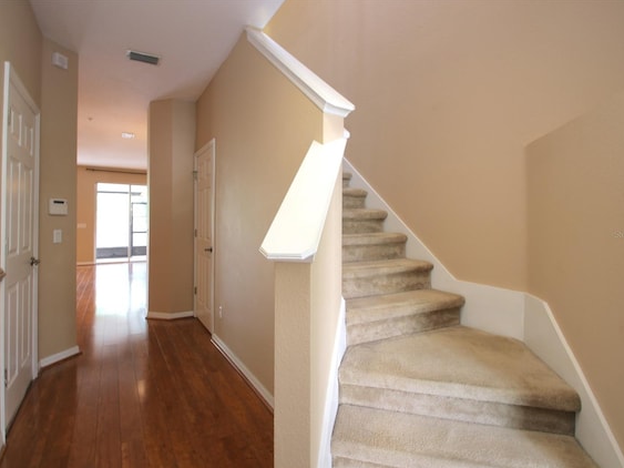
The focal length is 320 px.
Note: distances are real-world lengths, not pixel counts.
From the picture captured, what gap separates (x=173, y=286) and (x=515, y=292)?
143 inches

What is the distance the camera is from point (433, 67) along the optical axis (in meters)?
2.25

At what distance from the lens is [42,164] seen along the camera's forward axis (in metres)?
2.59

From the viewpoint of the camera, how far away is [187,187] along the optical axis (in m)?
4.05

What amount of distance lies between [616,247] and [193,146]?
4090 millimetres

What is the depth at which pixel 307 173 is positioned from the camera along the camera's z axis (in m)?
1.33

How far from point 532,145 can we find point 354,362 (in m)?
1.45

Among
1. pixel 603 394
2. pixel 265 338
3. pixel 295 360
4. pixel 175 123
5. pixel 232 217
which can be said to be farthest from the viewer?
pixel 175 123

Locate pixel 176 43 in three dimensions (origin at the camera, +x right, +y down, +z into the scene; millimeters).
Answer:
(-1212, -1698, 2790)

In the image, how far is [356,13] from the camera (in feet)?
9.72

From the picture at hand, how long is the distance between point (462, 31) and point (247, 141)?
1.65 meters

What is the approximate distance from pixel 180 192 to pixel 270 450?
3.20m

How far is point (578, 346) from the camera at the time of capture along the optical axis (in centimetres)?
139

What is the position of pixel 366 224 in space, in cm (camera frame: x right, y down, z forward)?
(44, -8, 262)

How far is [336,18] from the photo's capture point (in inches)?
126

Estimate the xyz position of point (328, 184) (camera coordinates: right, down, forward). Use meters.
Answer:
(0.06, -0.19, 1.24)

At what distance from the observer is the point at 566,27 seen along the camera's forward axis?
62.7 inches

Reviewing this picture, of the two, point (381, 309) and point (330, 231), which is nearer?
point (330, 231)

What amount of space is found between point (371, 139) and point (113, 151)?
6.26 m

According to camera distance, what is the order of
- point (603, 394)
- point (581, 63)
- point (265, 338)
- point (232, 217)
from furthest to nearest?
point (232, 217)
point (265, 338)
point (581, 63)
point (603, 394)

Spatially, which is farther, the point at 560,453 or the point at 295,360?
the point at 560,453

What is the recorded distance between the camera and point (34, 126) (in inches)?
95.9

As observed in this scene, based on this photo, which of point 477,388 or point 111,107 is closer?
point 477,388
